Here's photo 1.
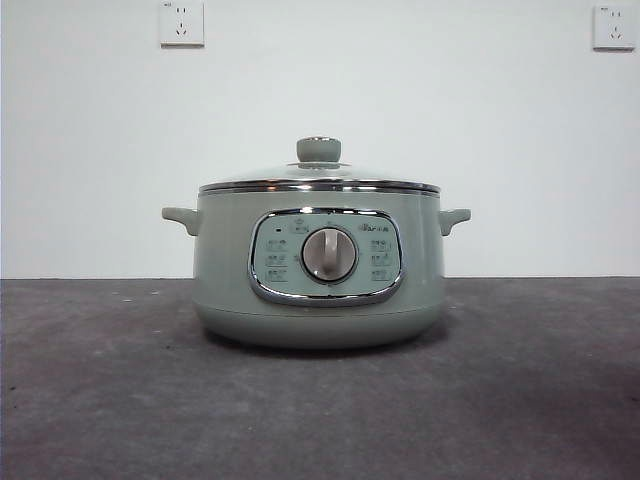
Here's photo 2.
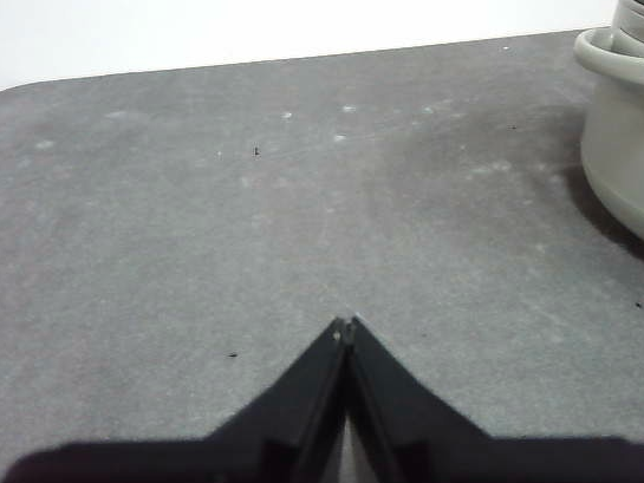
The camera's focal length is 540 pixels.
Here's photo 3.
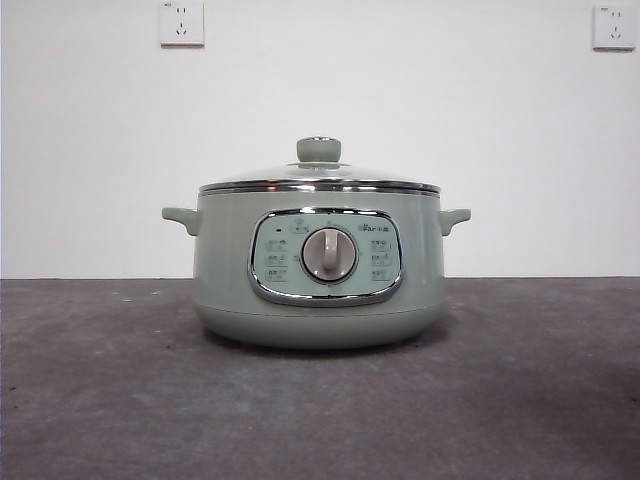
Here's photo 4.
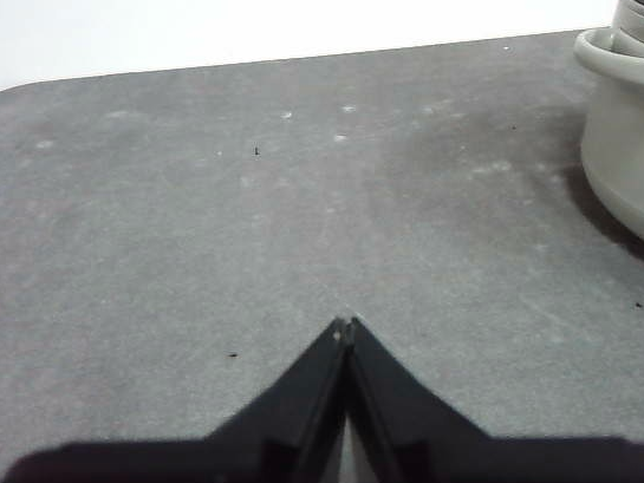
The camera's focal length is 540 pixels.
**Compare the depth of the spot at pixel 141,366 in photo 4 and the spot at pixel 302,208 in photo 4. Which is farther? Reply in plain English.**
The spot at pixel 302,208 in photo 4, I'd say.

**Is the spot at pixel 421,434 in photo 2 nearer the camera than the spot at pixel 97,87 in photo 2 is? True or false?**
True

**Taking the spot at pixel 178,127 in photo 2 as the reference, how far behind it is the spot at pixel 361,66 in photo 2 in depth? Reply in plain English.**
Depth difference is 10.8 cm.

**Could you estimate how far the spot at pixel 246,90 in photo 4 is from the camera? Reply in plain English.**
I'd estimate 62.3 cm.

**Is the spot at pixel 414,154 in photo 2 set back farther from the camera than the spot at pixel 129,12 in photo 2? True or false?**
False

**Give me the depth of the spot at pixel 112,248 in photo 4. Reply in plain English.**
Somewhere near 37.6 cm.

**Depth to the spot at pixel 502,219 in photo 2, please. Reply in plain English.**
It's 36.4 cm away.

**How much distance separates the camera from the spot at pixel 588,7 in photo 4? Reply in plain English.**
It's about 69.5 cm away.

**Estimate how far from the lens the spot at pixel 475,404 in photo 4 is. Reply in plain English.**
Somewhere near 24.5 cm.

